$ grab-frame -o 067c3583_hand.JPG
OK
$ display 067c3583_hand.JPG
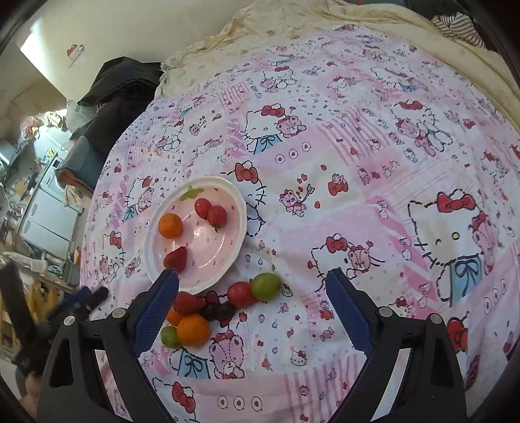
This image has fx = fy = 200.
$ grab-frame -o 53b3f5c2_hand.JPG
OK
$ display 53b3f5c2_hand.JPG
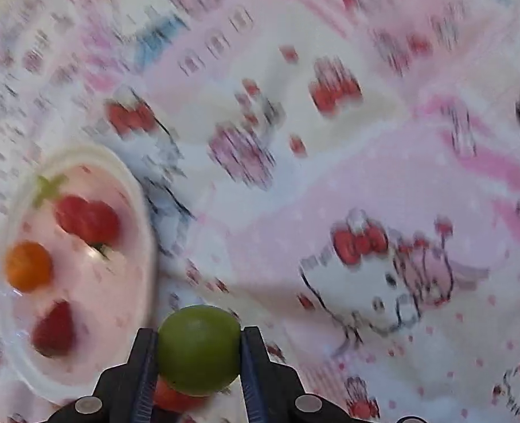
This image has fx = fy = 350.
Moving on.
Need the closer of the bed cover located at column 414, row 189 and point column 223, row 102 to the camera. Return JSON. {"answer": "bed cover located at column 414, row 189"}
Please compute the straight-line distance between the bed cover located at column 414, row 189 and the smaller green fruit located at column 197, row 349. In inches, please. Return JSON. {"answer_in": 4.3}
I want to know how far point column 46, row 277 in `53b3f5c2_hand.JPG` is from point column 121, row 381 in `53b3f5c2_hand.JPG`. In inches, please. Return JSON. {"answer_in": 8.7}
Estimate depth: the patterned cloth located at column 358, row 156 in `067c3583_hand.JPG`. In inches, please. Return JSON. {"answer_in": 9.1}
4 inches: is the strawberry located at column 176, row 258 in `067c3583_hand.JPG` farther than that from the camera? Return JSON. {"answer": true}
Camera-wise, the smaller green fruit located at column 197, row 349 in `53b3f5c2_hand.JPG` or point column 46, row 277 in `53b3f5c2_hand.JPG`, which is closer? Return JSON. {"answer": "smaller green fruit located at column 197, row 349 in `53b3f5c2_hand.JPG`"}
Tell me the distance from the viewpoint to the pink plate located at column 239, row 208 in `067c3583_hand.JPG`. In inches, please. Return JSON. {"answer_in": 11.1}
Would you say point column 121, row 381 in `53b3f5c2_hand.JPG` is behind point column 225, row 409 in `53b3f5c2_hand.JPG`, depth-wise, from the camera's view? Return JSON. {"answer": false}
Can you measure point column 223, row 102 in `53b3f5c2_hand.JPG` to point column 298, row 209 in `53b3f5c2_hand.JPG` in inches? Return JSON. {"answer_in": 3.3}
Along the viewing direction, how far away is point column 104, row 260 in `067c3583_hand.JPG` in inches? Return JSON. {"answer_in": 14.3}
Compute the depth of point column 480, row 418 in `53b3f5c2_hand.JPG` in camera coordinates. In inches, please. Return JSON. {"answer_in": 4.4}
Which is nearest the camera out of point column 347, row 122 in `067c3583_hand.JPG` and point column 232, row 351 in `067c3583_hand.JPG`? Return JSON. {"answer": "point column 232, row 351 in `067c3583_hand.JPG`"}
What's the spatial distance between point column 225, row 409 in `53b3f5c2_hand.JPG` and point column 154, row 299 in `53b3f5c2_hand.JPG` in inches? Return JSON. {"answer_in": 3.1}
